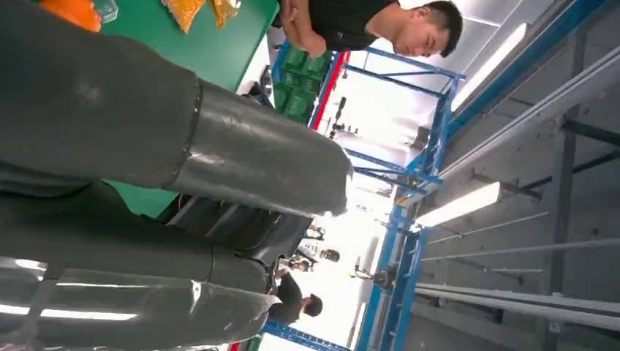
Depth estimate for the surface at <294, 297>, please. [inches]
125.4
